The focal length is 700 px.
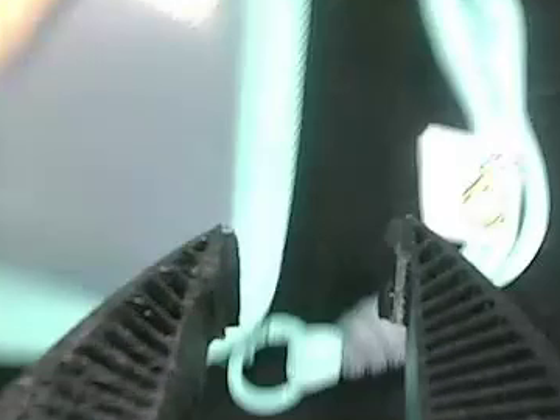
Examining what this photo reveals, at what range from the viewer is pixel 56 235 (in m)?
0.177

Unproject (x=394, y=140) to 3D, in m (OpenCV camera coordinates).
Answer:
(0.032, -0.019, 0.197)

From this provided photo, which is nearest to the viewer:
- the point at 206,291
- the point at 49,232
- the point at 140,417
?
the point at 140,417

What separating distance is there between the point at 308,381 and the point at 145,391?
3.66 inches

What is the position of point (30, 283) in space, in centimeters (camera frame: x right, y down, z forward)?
(-6.0, 1.8, 17.5)

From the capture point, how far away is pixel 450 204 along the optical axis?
0.649 ft

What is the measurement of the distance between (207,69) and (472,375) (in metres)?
0.120

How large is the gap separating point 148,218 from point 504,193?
100 millimetres

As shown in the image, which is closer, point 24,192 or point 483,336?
point 483,336

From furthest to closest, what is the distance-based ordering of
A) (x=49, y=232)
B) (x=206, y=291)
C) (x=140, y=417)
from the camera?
(x=49, y=232) → (x=206, y=291) → (x=140, y=417)

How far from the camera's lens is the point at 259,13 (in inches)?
7.66

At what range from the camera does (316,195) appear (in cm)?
19.1

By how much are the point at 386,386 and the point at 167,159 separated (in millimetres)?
82

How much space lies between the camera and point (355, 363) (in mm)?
187

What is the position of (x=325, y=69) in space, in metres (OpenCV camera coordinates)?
(0.013, -0.040, 0.196)

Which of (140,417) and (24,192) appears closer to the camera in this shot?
(140,417)

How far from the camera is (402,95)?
19.9 centimetres

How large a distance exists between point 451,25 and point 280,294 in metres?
0.094

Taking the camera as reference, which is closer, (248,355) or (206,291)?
(206,291)

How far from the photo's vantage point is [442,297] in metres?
0.113

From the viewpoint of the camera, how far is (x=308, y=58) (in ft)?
0.642

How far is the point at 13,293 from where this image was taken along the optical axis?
0.174 meters

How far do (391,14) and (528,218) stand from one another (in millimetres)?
71
